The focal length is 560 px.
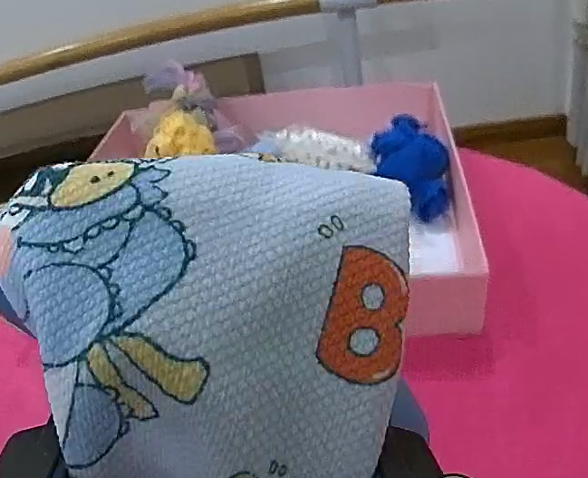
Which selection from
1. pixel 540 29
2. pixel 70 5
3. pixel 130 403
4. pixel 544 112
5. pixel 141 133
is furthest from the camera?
pixel 544 112

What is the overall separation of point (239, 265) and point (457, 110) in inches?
68.17

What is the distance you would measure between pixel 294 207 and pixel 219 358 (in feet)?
0.09

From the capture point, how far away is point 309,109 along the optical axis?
476mm

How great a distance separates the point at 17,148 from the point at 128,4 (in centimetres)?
48.6

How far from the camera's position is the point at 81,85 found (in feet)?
4.91

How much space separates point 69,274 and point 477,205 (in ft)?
1.17

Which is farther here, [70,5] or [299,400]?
[70,5]

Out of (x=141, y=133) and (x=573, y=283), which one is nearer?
(x=573, y=283)

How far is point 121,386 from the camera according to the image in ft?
0.26

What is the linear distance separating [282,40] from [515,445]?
1407 millimetres

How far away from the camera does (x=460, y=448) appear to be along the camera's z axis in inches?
9.62

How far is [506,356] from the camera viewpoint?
283 millimetres

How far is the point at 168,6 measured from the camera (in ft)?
4.54

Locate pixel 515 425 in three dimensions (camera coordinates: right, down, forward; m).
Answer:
(0.110, 0.089, 0.249)

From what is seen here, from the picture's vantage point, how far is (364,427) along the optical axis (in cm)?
8.5

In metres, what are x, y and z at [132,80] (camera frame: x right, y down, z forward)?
(-0.447, -0.451, 1.495)

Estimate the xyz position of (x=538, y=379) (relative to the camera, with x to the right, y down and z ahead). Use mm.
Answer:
(129, 71, 266)

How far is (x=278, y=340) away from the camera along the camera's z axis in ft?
0.27

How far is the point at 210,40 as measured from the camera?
4.782 ft

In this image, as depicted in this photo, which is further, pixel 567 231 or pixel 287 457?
pixel 567 231

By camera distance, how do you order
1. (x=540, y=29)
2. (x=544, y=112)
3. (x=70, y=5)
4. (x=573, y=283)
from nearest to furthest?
(x=573, y=283), (x=70, y=5), (x=540, y=29), (x=544, y=112)

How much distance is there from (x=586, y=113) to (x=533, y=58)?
272 mm
